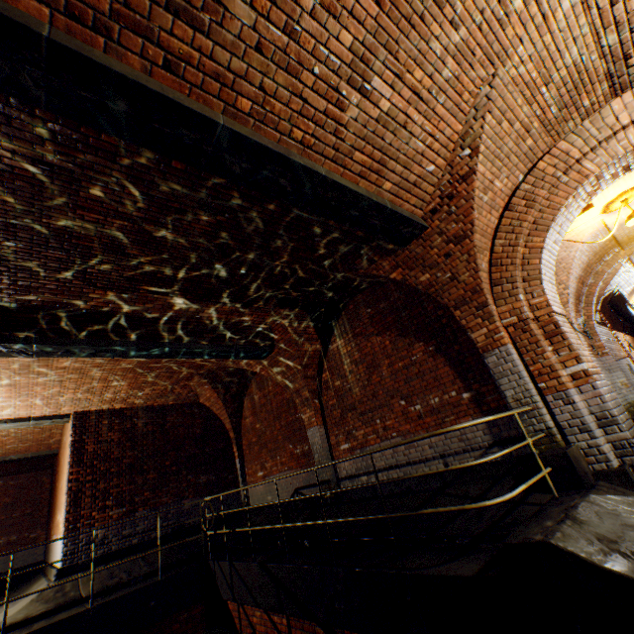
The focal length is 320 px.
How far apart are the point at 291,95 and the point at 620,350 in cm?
1566

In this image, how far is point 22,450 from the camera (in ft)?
38.2

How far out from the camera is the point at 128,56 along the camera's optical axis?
248cm

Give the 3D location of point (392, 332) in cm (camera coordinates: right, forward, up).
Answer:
(165, 688, -33)

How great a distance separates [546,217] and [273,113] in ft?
14.3

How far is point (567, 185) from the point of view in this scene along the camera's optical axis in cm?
473

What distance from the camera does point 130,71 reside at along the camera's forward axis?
250 centimetres

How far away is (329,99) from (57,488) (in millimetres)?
14584

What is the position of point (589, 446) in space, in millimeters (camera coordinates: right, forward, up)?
(3595, 4176, -1703)

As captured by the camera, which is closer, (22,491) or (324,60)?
(324,60)

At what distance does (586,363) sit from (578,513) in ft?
7.47

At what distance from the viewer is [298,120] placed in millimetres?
3312

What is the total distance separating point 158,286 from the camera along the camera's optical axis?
5.57m

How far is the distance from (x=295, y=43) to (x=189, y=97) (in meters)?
1.06

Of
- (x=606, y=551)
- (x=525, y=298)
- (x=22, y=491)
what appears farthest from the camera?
(x=22, y=491)

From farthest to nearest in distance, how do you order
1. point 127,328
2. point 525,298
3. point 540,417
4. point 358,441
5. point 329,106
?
point 358,441 → point 127,328 → point 525,298 → point 540,417 → point 329,106

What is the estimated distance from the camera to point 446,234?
5.19m

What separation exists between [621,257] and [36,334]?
45.9 ft

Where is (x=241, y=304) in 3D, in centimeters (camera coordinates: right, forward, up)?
(-161, 675, 26)

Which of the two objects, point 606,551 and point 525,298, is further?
point 525,298

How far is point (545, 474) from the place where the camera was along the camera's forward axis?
3939mm

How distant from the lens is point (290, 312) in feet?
24.5

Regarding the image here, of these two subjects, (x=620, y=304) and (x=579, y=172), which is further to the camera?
(x=620, y=304)
